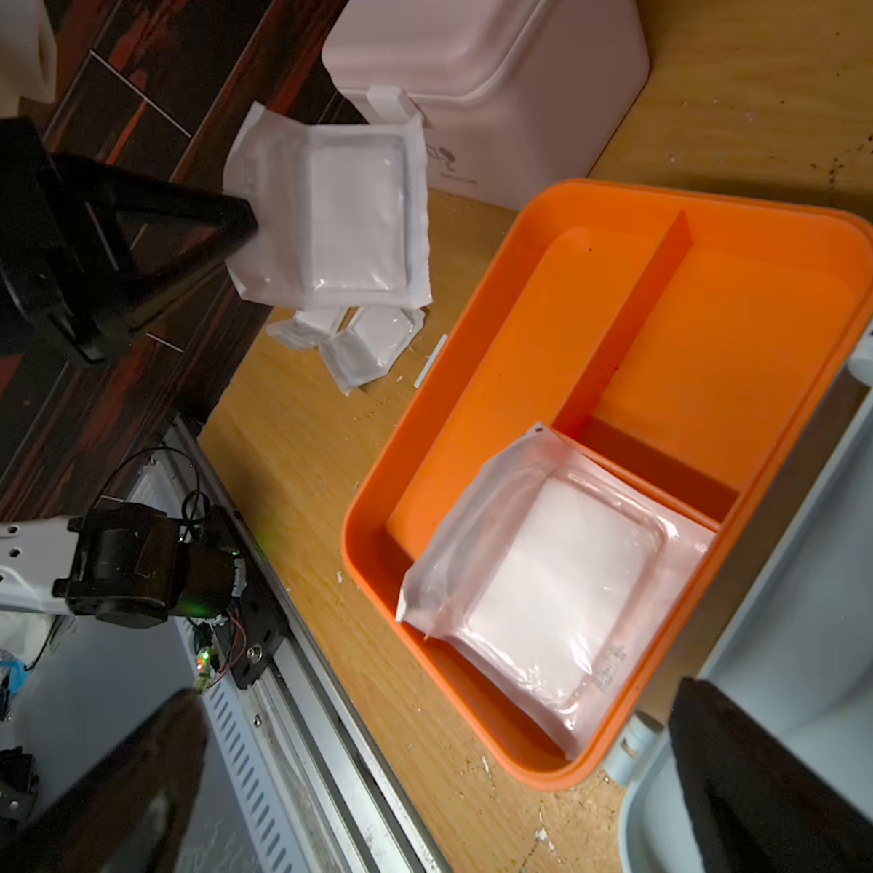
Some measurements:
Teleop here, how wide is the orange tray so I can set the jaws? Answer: roughly 6.2 inches
